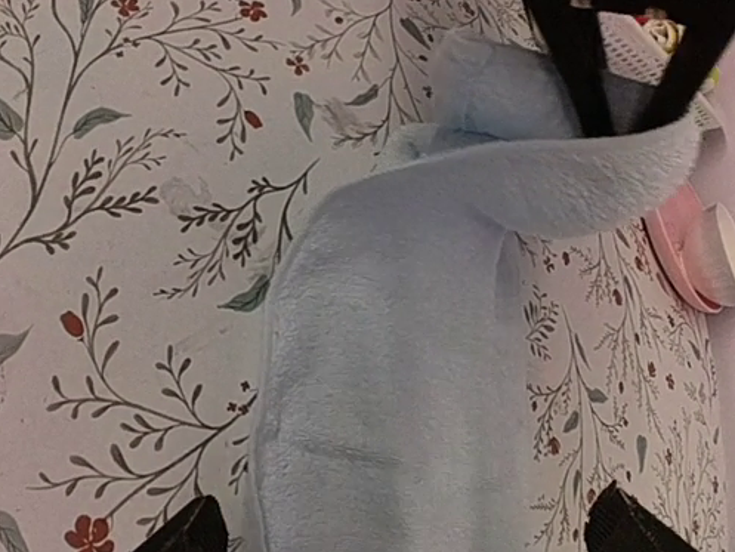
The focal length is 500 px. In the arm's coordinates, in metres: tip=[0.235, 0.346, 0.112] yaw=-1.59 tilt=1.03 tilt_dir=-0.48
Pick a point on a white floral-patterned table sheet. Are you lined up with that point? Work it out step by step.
White floral-patterned table sheet: at (181, 76)
Going straight down, the gripper lands at: (238, 501)
Offset right in the picture ≈ -0.055 m
Offset up in the picture ≈ 0.187 m
Picture right, in the arm's axes = (cos(yaw), sin(yaw)) = (cos(-1.59), sin(-1.59)) = (-0.019, -1.000)
Picture up, in the arm's axes = (-sin(yaw), cos(yaw)) = (1.000, -0.019)
Move = offset right * picture right + offset up * picture up = -0.055 * (-0.019, -1.000) + 0.187 * (1.000, -0.019) = (0.188, 0.051) m
Target = tip + move = (0.235, 0.346) + (0.188, 0.051) = (0.423, 0.397) m
Length of the move = sqrt(0.188^2 + 0.051^2) = 0.195 m
Lined up (within 0.02 m)? 0.195 >= 0.02, so no
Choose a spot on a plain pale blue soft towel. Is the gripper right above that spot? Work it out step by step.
Plain pale blue soft towel: at (388, 495)
Going straight down, the gripper lands at: (238, 501)
Offset right in the picture ≈ 0.070 m
Offset up in the picture ≈ 0.004 m
Picture right, in the arm's axes = (cos(yaw), sin(yaw)) = (cos(-1.59), sin(-1.59)) = (-0.019, -1.000)
Picture up, in the arm's axes = (-sin(yaw), cos(yaw)) = (1.000, -0.019)
Move = offset right * picture right + offset up * picture up = 0.070 * (-0.019, -1.000) + 0.004 * (1.000, -0.019) = (0.003, -0.070) m
Target = tip + move = (0.235, 0.346) + (0.003, -0.070) = (0.238, 0.276) m
Length of the move = sqrt(0.003^2 + (-0.070)^2) = 0.070 m
Lined up (within 0.02 m)? 0.070 >= 0.02, so no
